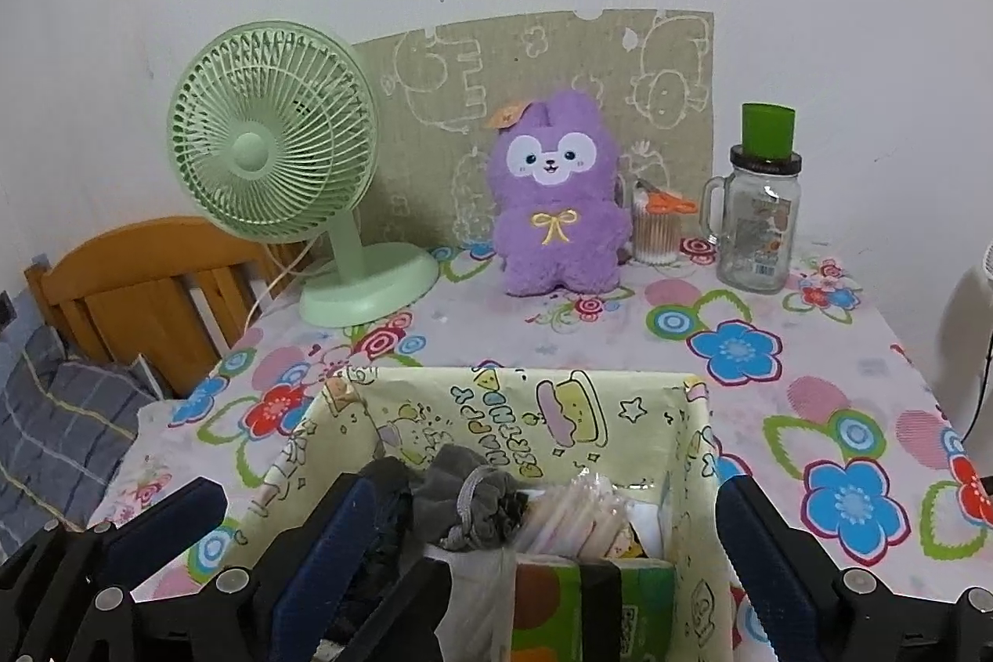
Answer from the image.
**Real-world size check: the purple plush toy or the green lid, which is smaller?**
the green lid

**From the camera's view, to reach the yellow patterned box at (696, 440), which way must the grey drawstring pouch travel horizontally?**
right

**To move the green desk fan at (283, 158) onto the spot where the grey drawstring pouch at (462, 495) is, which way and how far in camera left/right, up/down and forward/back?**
17.9cm to the right, 22.8cm down, 11.8cm back

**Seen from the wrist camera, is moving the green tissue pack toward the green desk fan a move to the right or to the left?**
left

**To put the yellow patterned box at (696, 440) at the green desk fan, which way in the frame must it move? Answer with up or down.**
up

